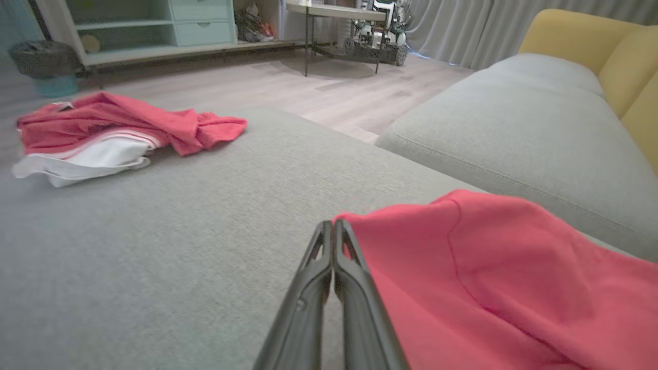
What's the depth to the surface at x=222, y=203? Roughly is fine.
25cm.

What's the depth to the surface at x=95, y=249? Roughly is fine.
21cm.

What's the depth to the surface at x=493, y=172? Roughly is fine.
44cm.

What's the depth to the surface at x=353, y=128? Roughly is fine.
133cm.

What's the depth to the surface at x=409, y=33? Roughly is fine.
323cm.

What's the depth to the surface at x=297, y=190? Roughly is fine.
28cm.

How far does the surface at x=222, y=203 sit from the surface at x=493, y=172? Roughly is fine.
44cm.

